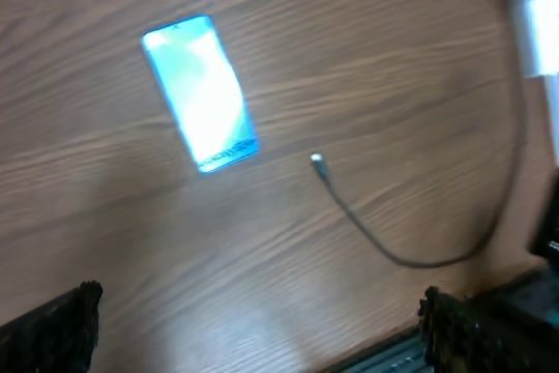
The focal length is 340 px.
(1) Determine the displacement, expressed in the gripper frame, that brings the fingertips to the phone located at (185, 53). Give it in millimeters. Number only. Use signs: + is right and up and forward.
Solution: (-84, +43, +306)
